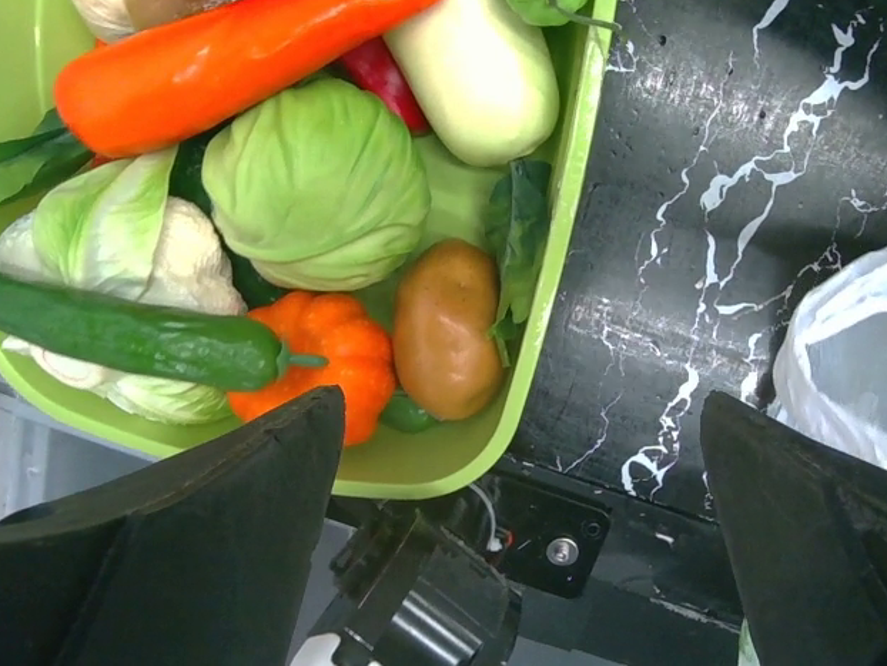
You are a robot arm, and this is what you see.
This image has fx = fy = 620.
<question>With respect to the gripper, is the potato located on the left or on the right? Tell me briefly.</question>
<answer>Pretty sure it's left.</answer>
<question>Say the depth of the potato. [cm] Tell me briefly.</question>
<answer>Depth: 28.7 centimetres.</answer>
